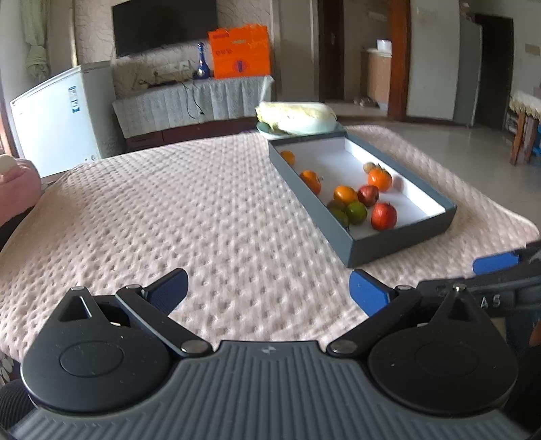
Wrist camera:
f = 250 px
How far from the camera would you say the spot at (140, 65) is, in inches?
69.0 inches
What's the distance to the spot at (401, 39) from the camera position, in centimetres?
188.3 centimetres
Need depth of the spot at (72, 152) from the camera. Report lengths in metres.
1.469 metres
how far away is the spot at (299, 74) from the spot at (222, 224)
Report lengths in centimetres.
209.6 centimetres
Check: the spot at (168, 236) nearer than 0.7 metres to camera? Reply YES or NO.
YES
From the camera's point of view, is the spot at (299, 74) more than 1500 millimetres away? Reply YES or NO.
YES
